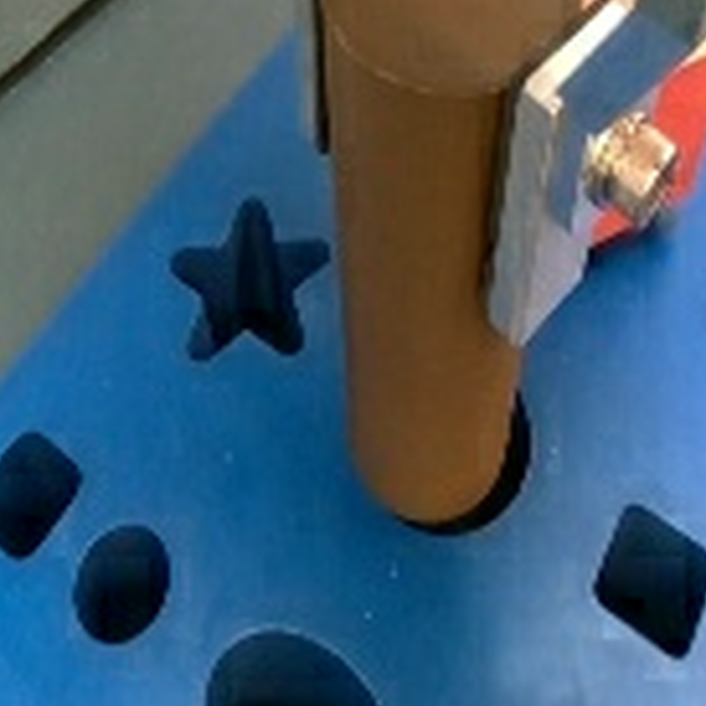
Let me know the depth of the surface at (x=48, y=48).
0.357 meters
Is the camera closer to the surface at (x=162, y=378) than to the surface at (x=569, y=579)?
no
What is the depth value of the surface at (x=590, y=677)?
0.175 meters
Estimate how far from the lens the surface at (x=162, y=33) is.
0.359 meters
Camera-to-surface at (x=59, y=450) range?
0.210 meters
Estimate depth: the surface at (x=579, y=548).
0.189 meters
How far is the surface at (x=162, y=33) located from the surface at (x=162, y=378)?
0.183 meters
